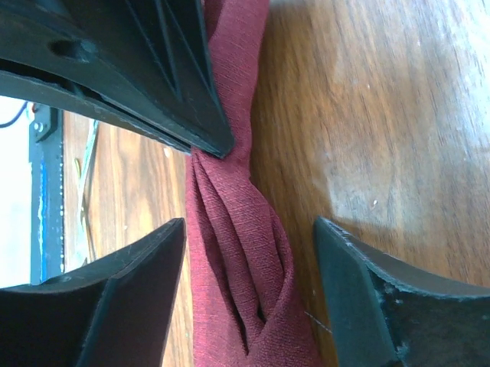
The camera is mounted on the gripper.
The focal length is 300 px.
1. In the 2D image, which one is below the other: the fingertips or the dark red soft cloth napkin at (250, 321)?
the dark red soft cloth napkin at (250, 321)
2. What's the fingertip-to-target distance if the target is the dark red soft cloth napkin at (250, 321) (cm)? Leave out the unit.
4.5
